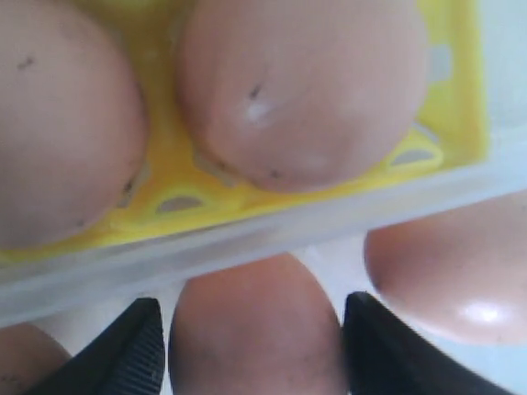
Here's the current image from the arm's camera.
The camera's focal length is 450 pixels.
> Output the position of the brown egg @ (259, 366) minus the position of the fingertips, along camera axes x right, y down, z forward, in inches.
(0.0, 0.0, -1.1)
